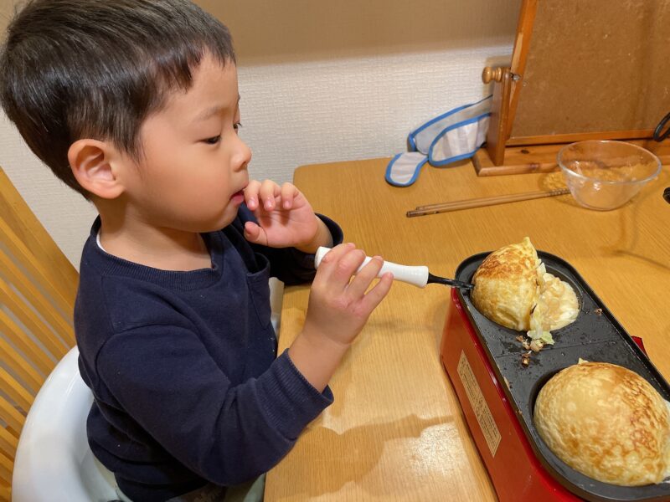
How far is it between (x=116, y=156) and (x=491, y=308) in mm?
468

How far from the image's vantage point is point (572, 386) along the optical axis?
423mm

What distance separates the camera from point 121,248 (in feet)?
1.90

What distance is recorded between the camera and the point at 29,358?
79 centimetres

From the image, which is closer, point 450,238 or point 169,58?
point 169,58

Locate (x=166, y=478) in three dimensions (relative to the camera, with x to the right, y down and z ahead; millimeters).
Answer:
(-258, 348, 671)

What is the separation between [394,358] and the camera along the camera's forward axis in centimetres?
64

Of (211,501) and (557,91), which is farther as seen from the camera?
(557,91)

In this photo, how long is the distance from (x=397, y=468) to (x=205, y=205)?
39 centimetres

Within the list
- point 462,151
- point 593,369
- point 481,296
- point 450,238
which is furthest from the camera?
point 462,151

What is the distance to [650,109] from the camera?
3.19ft

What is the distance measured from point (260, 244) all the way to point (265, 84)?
0.46 m

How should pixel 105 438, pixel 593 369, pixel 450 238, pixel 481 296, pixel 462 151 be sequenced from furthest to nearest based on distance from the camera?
pixel 462 151 → pixel 450 238 → pixel 105 438 → pixel 481 296 → pixel 593 369

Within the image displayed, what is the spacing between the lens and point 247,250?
786 millimetres

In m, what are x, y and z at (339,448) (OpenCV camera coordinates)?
(0.01, 0.24, 0.54)

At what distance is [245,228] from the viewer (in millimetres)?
703

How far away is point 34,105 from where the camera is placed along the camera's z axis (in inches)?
18.6

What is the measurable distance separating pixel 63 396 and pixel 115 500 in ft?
0.63

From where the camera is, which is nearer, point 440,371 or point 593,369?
point 593,369

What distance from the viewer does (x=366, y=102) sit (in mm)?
1090

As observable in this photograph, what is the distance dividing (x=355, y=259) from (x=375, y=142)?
70cm

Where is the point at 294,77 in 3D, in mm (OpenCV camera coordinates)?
(-96, -412, 1042)

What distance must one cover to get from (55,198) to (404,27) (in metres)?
1.04
